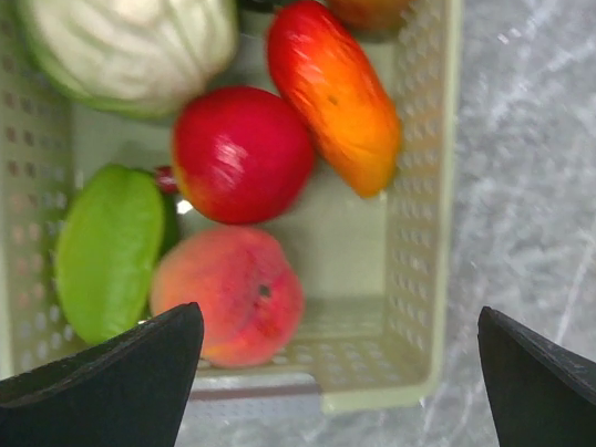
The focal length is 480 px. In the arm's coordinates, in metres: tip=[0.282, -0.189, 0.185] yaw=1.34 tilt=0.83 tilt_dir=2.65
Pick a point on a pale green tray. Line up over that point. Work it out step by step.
Pale green tray: pixel (368, 247)
Spot straight below the gripper: (289, 272)
Error right in the picture ≈ 0.058 m
Error up in the picture ≈ 0.011 m
Picture right, in the arm's axes = (cos(yaw), sin(yaw)) = (cos(1.34), sin(1.34)) = (0.229, 0.973)
Picture up, in the arm's axes = (-sin(yaw), cos(yaw)) = (-0.973, 0.229)
Move = error right × picture right + error up × picture up = 0.058 × (0.229, 0.973) + 0.011 × (-0.973, 0.229) = (0.003, 0.059) m
Target = tip + move = (0.282, -0.189) + (0.003, 0.059) = (0.285, -0.130) m
Length of the move = √(0.003² + 0.059²) = 0.059 m
Lined up to begin with (within 0.02 m)? 0.059 ≥ 0.02, so no
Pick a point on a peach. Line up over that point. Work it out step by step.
Peach: pixel (224, 271)
Spot straight below the gripper: (289, 272)
Error right in the picture ≈ -0.035 m
Error up in the picture ≈ 0.003 m
Picture right, in the arm's axes = (cos(yaw), sin(yaw)) = (cos(1.34), sin(1.34)) = (0.229, 0.973)
Picture up, in the arm's axes = (-sin(yaw), cos(yaw)) = (-0.973, 0.229)
Move = error right × picture right + error up × picture up = -0.035 × (0.229, 0.973) + 0.003 × (-0.973, 0.229) = (-0.011, -0.033) m
Target = tip + move = (0.282, -0.189) + (-0.011, -0.033) = (0.271, -0.222) m
Length of the move = √((-0.011)² + (-0.033)²) = 0.035 m
Lined up to begin with (within 0.02 m)? 0.035 ≥ 0.02, so no
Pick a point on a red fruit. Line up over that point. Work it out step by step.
Red fruit: pixel (244, 152)
Spot straight below the gripper: (289, 272)
Error right in the picture ≈ -0.025 m
Error up in the picture ≈ 0.062 m
Picture right, in the arm's axes = (cos(yaw), sin(yaw)) = (cos(1.34), sin(1.34)) = (0.229, 0.973)
Picture up, in the arm's axes = (-sin(yaw), cos(yaw)) = (-0.973, 0.229)
Move = error right × picture right + error up × picture up = -0.025 × (0.229, 0.973) + 0.062 × (-0.973, 0.229) = (-0.066, -0.010) m
Target = tip + move = (0.282, -0.189) + (-0.066, -0.010) = (0.216, -0.199) m
Length of the move = √((-0.066)² + (-0.010)²) = 0.067 m
Lined up to begin with (within 0.02 m)? 0.067 ≥ 0.02, so no
